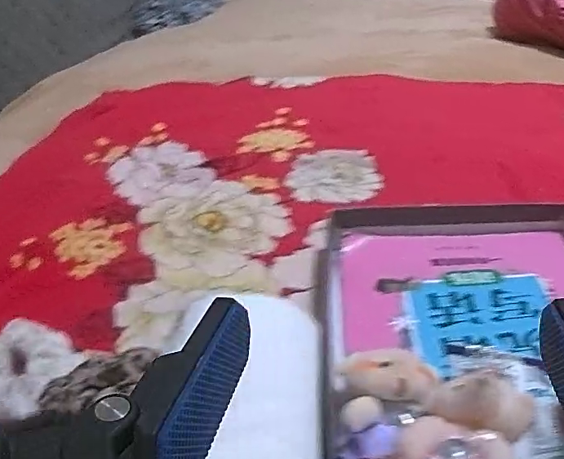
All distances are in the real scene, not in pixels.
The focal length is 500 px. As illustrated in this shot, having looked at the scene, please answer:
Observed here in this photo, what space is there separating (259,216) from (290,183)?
7.9cm

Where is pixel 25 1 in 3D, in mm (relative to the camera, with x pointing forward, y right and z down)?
(950, -608, -475)

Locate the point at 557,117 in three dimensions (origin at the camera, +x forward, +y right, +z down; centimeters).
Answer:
(64.1, 39.8, -16.0)

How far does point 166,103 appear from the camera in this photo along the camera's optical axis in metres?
0.767

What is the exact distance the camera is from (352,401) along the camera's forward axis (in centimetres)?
27.1

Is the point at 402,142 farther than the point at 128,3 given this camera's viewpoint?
No

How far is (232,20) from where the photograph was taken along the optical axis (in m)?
1.375

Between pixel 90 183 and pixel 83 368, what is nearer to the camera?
pixel 83 368

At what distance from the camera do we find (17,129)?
0.785 metres

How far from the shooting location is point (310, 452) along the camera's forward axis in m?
0.220

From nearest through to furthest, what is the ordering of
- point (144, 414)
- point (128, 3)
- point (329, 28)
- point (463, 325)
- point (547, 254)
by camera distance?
point (144, 414)
point (463, 325)
point (547, 254)
point (329, 28)
point (128, 3)

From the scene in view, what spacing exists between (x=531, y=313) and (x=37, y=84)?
105.7 cm

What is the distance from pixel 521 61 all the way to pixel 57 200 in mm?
902

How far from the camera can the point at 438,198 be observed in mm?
513

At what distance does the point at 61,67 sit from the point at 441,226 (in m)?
1.031

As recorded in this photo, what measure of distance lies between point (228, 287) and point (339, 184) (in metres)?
0.205

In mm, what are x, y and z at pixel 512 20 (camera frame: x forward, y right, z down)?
(1052, 546, -505)

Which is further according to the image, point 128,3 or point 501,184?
point 128,3

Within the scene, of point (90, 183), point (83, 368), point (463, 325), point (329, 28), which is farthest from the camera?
point (329, 28)

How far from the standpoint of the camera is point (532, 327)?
1.081 ft

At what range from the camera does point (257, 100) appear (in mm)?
749

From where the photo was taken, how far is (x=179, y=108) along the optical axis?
0.753 m

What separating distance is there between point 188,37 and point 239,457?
3.928ft
